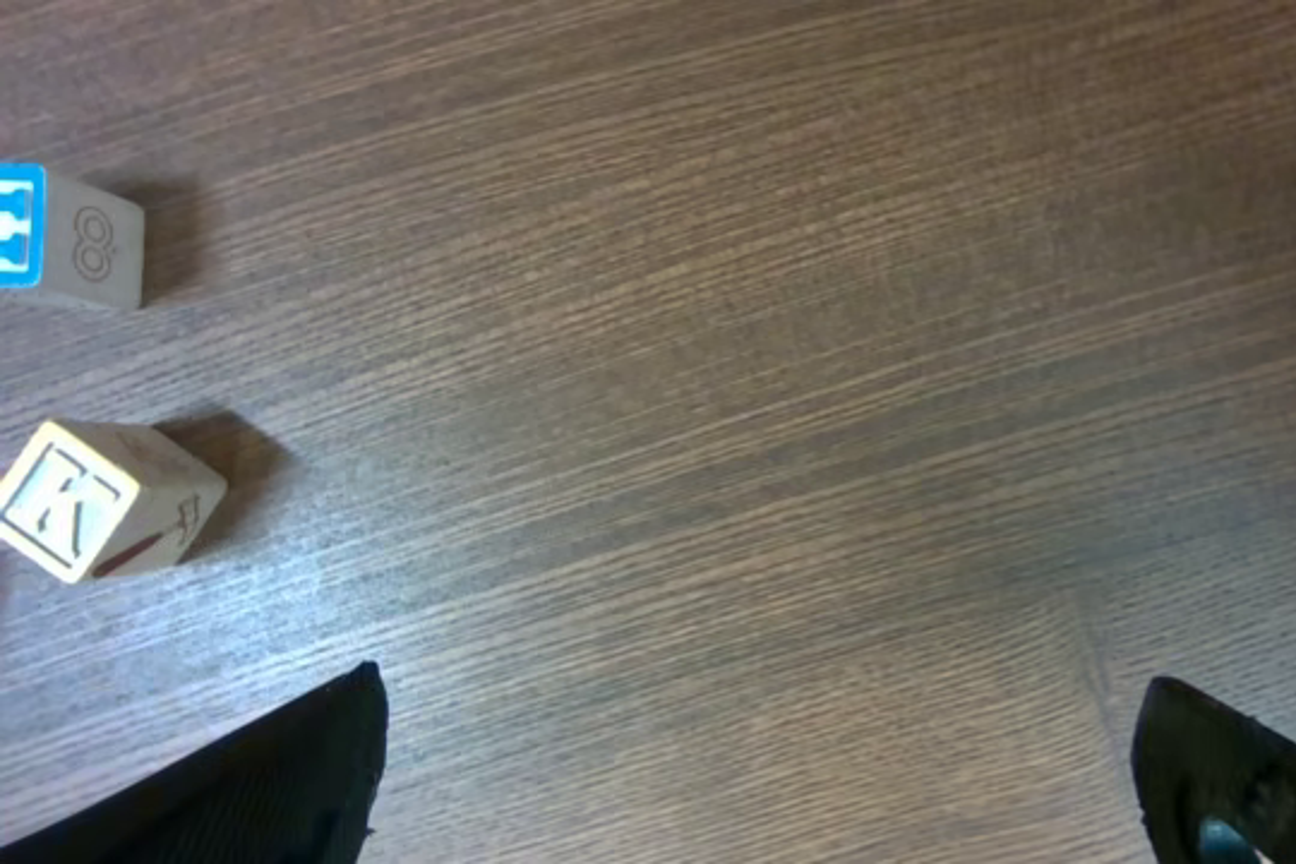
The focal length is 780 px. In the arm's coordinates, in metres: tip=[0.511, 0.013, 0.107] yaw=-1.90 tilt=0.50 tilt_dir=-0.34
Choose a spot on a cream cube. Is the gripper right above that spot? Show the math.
Cream cube: pixel (109, 493)
Where the gripper would land: (760, 589)
Gap right in the image ≈ -0.157 m
Gap up in the image ≈ 0.026 m
Image right, in the arm's axes = (cos(yaw), sin(yaw)) = (cos(-1.90), sin(-1.90)) = (-0.323, -0.946)
Image up, in the arm's axes = (-sin(yaw), cos(yaw)) = (0.946, -0.323)
Move = gap right * image right + gap up * image up = -0.157 * (-0.323, -0.946) + 0.026 * (0.946, -0.323) = (0.075, 0.140) m
Target = tip + move = (0.511, 0.013) + (0.075, 0.140) = (0.586, 0.153) m
Distance to move = sqrt(0.075^2 + 0.140^2) = 0.159 m
Lined up (within 0.02 m)? 0.159 >= 0.02, so no
